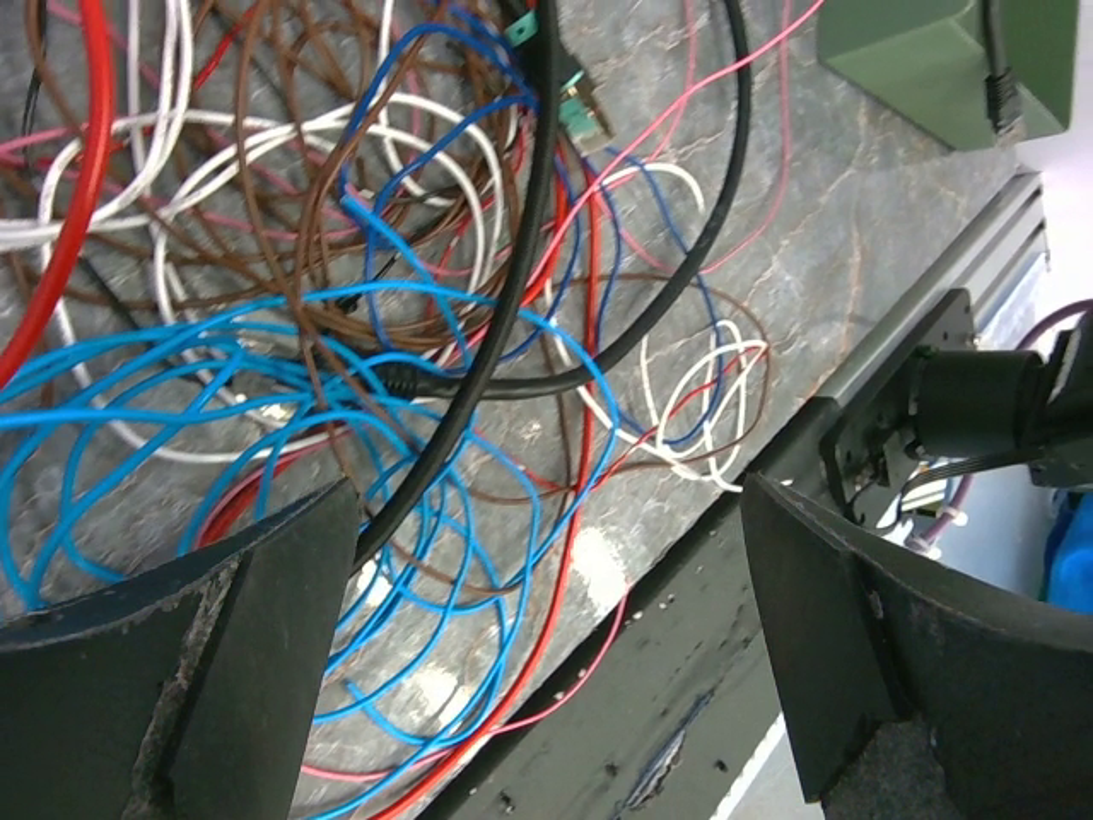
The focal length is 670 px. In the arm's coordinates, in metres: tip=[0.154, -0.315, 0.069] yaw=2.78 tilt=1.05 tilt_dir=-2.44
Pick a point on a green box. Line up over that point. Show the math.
Green box: at (912, 52)
Spot straight below the gripper: (453, 480)
Error right in the picture ~ 0.235 m
Error up in the picture ~ 0.183 m
Picture right, in the arm's axes = (cos(yaw), sin(yaw)) = (cos(2.78), sin(2.78)) = (-0.935, 0.354)
Picture up, in the arm's axes = (-sin(yaw), cos(yaw)) = (-0.354, -0.935)
Move = error right * picture right + error up * picture up = 0.235 * (-0.935, 0.354) + 0.183 * (-0.354, -0.935) = (-0.285, -0.088) m
Target = tip + move = (0.154, -0.315) + (-0.285, -0.088) = (-0.131, -0.403) m
Length of the move = sqrt((-0.285)**2 + (-0.088)**2) = 0.298 m
Lined up to begin with (within 0.02 m)? 0.298 >= 0.02, so no
